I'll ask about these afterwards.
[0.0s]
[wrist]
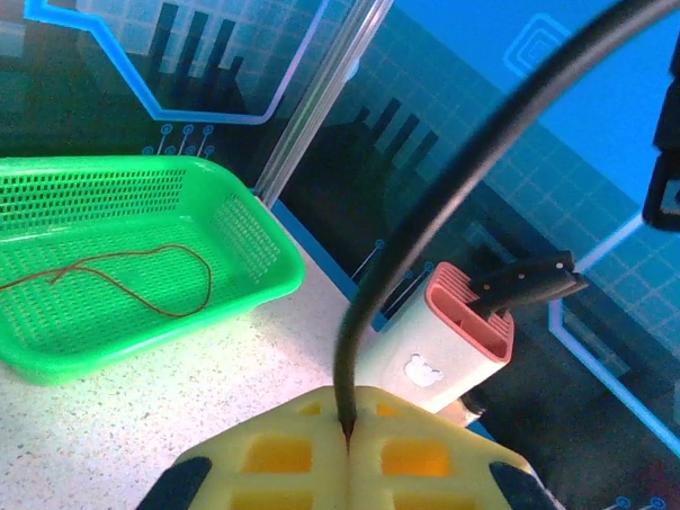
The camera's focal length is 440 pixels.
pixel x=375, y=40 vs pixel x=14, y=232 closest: pixel x=14, y=232
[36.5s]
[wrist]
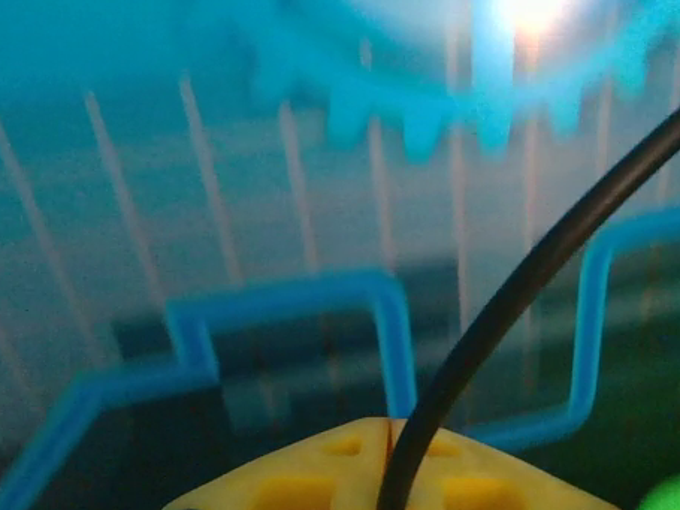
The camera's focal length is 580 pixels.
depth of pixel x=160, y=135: 25 centimetres
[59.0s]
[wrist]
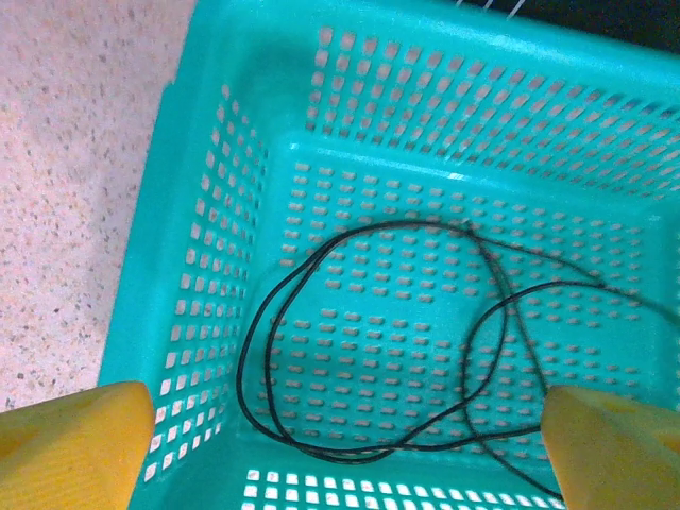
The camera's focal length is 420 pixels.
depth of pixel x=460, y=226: 28 centimetres
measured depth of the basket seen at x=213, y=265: 20 centimetres
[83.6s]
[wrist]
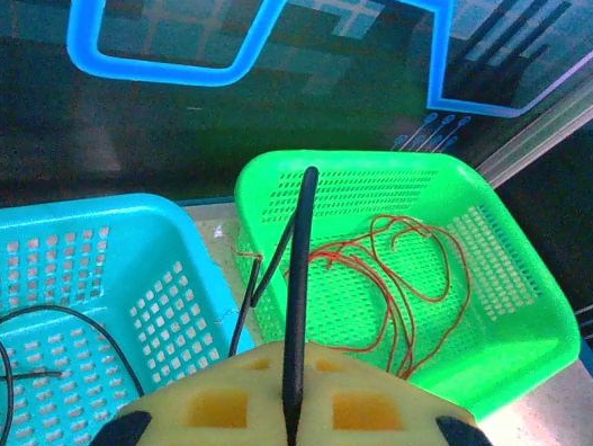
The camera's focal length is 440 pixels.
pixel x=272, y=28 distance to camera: 31 centimetres
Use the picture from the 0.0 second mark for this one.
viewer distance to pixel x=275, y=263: 64 centimetres
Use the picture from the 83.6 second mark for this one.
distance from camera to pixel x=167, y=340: 31 centimetres
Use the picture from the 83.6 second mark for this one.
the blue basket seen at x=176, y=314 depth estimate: 30 centimetres
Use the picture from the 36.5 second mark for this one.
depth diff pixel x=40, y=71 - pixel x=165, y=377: -8 centimetres
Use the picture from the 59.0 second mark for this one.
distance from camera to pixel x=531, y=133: 24 centimetres
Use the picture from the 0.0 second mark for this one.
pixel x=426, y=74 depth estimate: 67 centimetres
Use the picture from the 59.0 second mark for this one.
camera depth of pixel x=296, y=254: 26 centimetres
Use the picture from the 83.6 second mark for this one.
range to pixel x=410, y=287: 52 centimetres
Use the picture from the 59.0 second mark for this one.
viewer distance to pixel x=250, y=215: 23 centimetres
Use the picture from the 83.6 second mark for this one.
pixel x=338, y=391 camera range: 7 centimetres
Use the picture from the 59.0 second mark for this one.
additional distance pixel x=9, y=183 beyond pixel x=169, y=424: 8 centimetres
